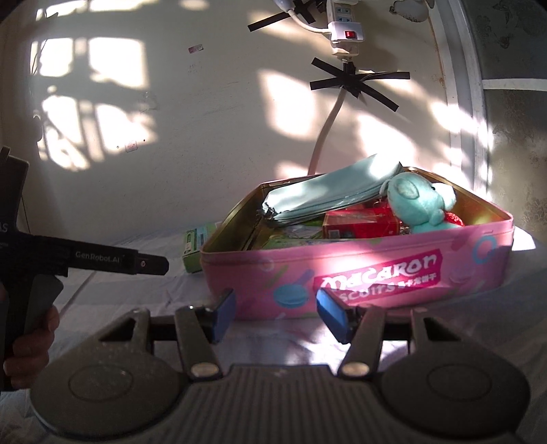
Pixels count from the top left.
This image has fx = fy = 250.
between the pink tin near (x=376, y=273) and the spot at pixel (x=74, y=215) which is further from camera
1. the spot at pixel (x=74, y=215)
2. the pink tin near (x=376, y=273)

1

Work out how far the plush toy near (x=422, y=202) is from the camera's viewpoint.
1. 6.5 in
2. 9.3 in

2

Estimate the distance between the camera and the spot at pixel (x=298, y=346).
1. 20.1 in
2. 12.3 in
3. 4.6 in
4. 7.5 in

4

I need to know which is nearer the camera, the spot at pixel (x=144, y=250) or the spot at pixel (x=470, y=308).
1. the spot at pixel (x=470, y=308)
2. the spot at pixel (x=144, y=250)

1

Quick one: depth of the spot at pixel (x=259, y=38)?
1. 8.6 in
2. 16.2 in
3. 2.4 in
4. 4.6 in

2

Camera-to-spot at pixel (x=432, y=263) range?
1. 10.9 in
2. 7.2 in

2

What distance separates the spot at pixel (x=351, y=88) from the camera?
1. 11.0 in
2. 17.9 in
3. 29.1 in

2

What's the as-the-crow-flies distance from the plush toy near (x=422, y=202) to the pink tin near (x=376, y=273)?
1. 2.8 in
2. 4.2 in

2

